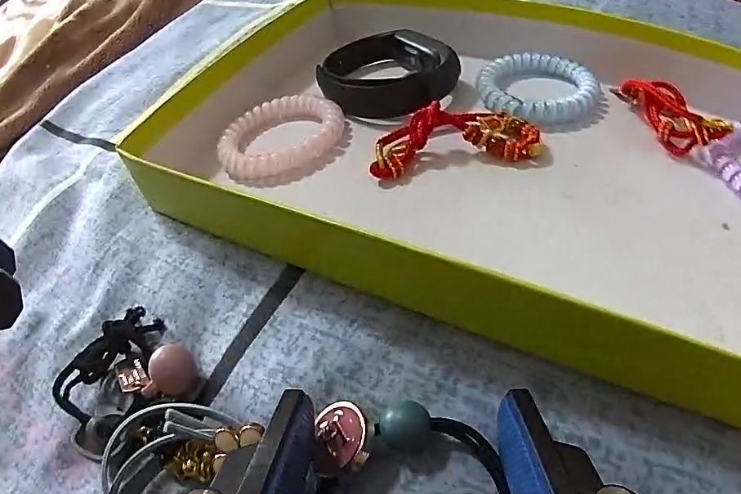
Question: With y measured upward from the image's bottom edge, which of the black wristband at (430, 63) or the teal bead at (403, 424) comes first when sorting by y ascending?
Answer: The teal bead.

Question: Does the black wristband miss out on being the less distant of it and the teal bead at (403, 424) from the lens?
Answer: Yes.

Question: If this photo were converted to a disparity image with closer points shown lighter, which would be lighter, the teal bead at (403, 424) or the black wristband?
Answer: The teal bead.

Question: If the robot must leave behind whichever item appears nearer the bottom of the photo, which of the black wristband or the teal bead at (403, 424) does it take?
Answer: The black wristband.

